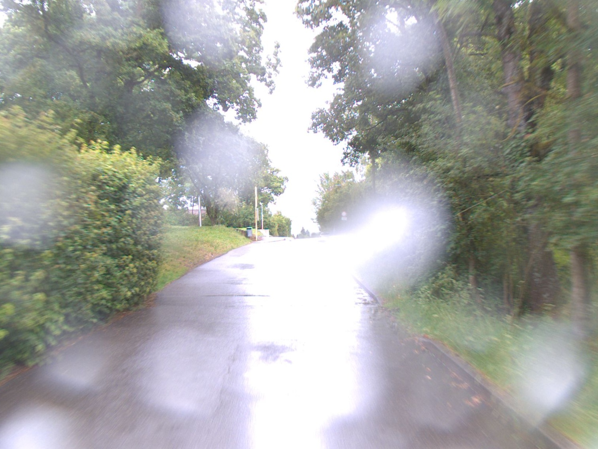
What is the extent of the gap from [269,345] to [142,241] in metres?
3.89

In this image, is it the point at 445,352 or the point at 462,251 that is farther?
the point at 462,251

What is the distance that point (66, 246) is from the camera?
7344 mm

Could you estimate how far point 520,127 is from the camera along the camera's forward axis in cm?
803

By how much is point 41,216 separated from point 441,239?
6452 mm

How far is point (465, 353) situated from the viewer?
7.02m

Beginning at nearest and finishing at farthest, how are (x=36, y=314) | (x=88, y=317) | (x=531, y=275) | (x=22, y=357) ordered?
(x=36, y=314)
(x=22, y=357)
(x=88, y=317)
(x=531, y=275)

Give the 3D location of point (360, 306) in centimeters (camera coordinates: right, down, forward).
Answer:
(114, 143, 1172)

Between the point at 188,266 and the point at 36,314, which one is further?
the point at 188,266

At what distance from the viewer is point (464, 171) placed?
967cm

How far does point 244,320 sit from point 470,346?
3.90 metres

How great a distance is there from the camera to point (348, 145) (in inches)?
775

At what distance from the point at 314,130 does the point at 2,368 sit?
12.9 m

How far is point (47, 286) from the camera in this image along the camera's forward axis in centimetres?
698

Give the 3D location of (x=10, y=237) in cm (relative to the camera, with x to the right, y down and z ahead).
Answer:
(-244, 11, 532)

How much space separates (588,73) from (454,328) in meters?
3.37

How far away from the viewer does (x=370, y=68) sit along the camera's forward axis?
1437 centimetres

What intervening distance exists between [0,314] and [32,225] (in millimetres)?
1355

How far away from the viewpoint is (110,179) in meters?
9.36

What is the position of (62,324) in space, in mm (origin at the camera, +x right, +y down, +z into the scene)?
(-2694, 1084, 7211)

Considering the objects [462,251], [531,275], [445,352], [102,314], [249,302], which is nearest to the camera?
[445,352]

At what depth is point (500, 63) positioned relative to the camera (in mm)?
9909

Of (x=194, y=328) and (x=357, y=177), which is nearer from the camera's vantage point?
(x=194, y=328)
